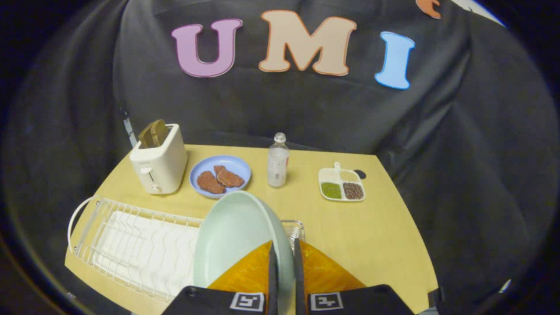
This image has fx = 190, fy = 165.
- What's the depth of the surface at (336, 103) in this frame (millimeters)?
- About 779mm
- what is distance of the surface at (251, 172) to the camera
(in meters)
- About 0.666m
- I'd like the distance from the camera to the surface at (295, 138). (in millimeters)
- About 902mm
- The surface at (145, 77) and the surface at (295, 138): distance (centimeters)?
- About 83.1cm
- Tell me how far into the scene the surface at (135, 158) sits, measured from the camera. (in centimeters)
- About 43.8cm
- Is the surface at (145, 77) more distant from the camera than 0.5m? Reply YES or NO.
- YES
